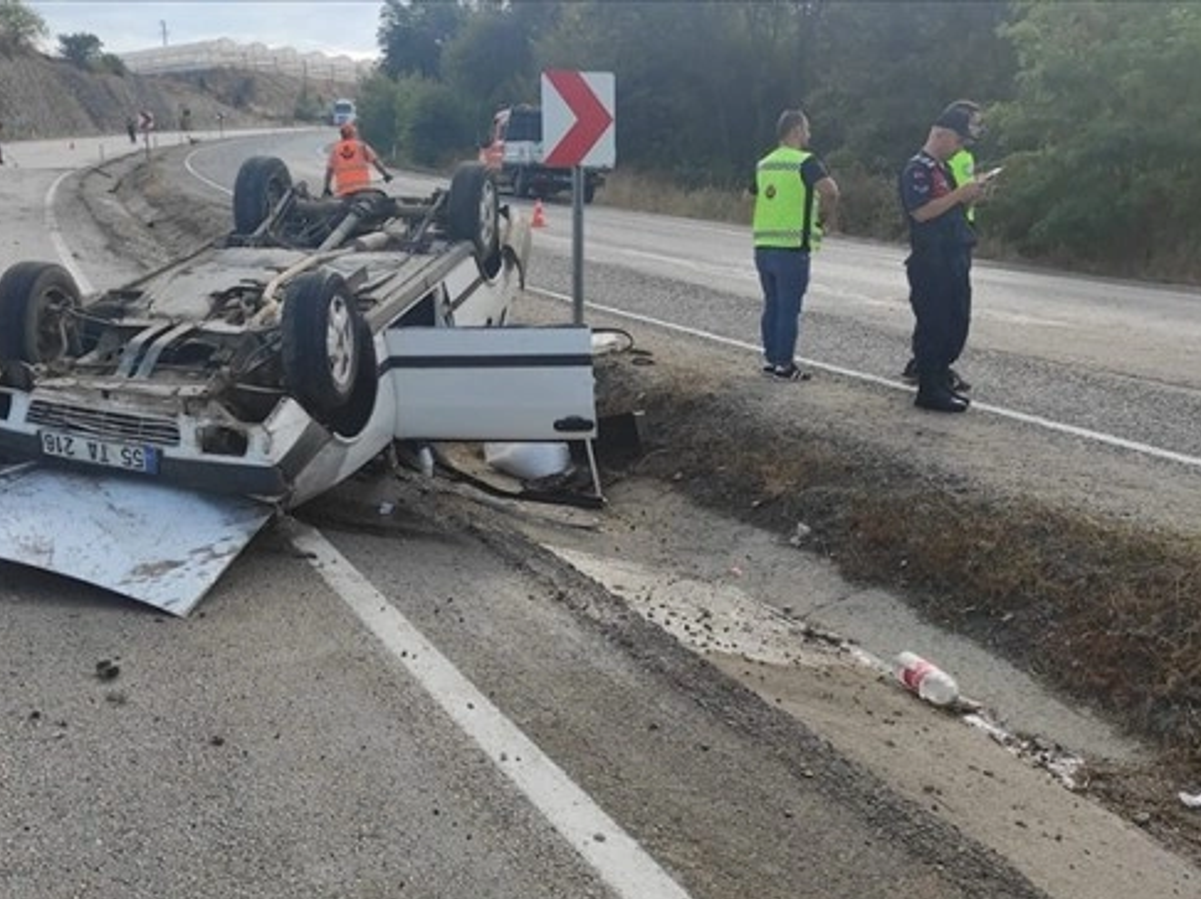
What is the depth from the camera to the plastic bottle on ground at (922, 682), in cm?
431.6
